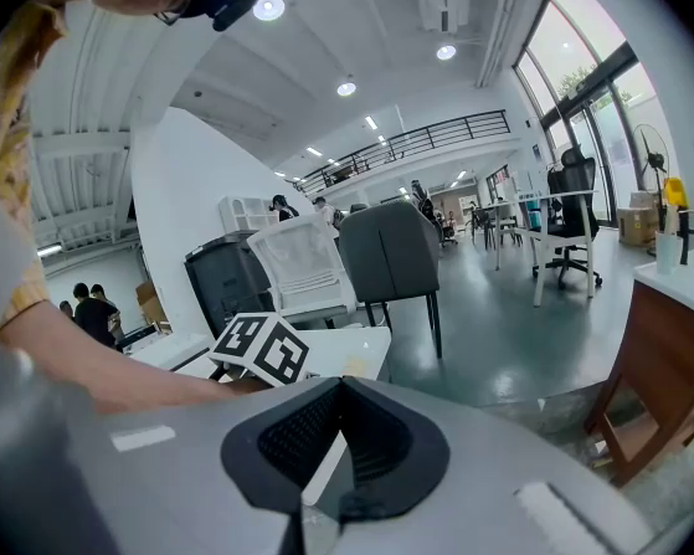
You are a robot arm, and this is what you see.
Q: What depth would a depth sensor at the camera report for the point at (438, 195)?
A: 5.15 m.
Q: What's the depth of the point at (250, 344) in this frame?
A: Its depth is about 0.15 m.
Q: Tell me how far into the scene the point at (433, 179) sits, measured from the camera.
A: It's 4.90 m away.
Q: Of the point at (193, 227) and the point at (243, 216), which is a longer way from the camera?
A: The point at (243, 216) is further away.
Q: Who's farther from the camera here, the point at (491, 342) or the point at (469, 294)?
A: The point at (469, 294) lies farther out.
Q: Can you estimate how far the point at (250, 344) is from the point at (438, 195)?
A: I get 6.30 m.
